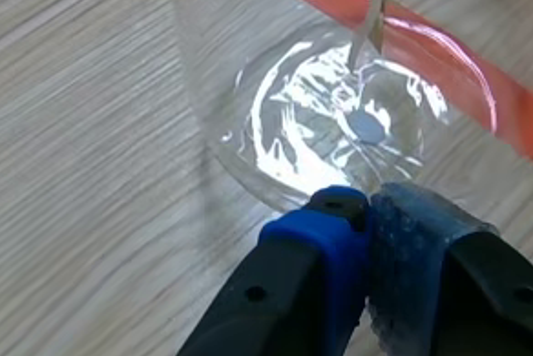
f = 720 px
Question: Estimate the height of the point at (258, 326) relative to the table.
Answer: 6.3 cm

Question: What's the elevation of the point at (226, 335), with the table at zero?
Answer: 6.4 cm

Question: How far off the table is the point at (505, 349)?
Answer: 5.8 cm

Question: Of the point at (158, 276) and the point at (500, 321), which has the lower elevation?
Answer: the point at (158, 276)

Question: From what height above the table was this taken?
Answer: 15.6 cm

